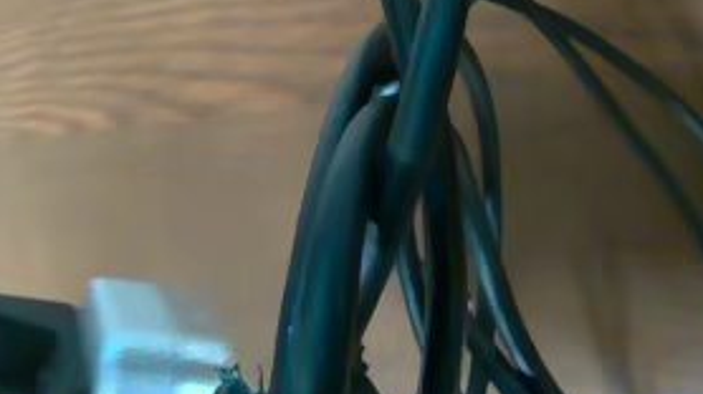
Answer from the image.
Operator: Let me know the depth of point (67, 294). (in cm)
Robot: 52.9 cm
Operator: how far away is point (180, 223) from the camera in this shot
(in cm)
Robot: 44.3 cm
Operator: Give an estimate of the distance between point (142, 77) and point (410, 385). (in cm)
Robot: 24.1 cm
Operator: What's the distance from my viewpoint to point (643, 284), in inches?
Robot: 10.9 in
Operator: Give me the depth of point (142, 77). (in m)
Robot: 0.466 m
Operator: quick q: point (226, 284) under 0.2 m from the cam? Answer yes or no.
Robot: no
